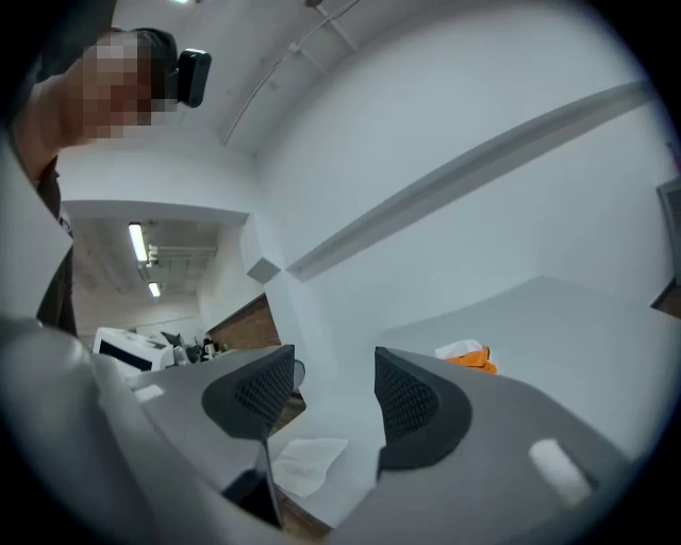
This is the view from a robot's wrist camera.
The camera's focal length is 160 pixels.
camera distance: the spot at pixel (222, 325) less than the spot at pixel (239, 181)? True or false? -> False
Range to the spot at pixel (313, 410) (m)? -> 1.27 m
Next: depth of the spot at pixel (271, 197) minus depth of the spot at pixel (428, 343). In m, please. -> 0.75 m
